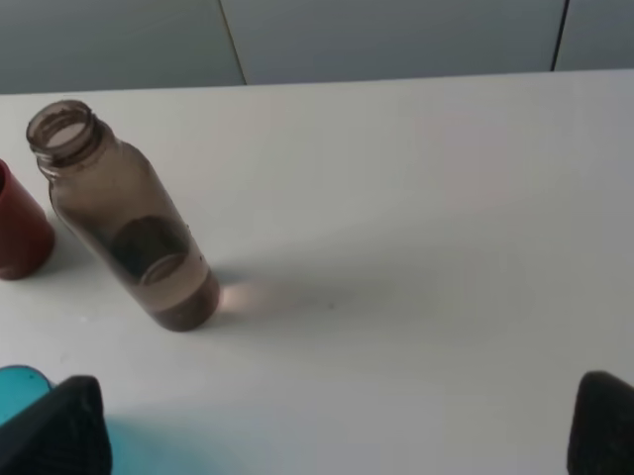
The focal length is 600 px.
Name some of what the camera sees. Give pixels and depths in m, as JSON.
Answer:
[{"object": "teal cup", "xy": [23, 383], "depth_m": 0.410}, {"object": "bottle", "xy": [123, 218], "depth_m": 0.382}]

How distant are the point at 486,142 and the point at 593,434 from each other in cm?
49.5

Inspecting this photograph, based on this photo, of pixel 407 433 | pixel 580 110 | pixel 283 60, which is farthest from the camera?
pixel 283 60

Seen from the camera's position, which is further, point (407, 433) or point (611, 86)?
point (611, 86)

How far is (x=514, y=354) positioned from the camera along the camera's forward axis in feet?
1.50

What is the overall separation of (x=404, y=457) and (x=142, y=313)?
246mm

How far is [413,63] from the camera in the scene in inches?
29.66

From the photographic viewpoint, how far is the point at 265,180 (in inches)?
22.92

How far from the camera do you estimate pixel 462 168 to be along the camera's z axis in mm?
560

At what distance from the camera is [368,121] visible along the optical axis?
1.995 ft

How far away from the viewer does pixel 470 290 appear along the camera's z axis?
491mm

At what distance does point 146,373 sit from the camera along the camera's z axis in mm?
486

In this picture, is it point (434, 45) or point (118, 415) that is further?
point (434, 45)

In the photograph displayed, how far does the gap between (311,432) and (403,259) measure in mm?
163

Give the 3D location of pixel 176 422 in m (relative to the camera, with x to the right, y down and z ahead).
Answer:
(-0.108, 0.139, 0.462)

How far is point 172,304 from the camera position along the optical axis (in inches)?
18.36

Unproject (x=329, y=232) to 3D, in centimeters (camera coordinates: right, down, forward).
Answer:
(0.9, -0.7, 54.0)

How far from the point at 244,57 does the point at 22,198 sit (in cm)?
36.8
